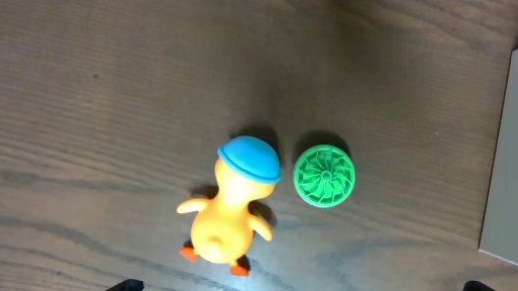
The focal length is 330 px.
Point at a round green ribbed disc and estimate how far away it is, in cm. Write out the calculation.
Position in the image: (325, 170)
Endpoints: (310, 148), (338, 203)
Size in pixels = √((338 − 310)² + (203 − 148)²) = 62 px
Actual size ≈ 5.1 cm
Depth = focal length × actual size ÷ size in pixels = 330 × 5.1 ÷ 62 = 27.1 cm
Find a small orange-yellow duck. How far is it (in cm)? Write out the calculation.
Position in the image: (226, 225)
Endpoints: (202, 257), (272, 149)
Size in pixels = √((272 − 202)² + (257 − 149)²) = 129 px
Actual size ≈ 9.9 cm
Depth = focal length × actual size ÷ size in pixels = 330 × 9.9 ÷ 129 = 25.3 cm
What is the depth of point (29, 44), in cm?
28.4
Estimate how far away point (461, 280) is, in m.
0.302
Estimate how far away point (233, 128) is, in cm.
29.2
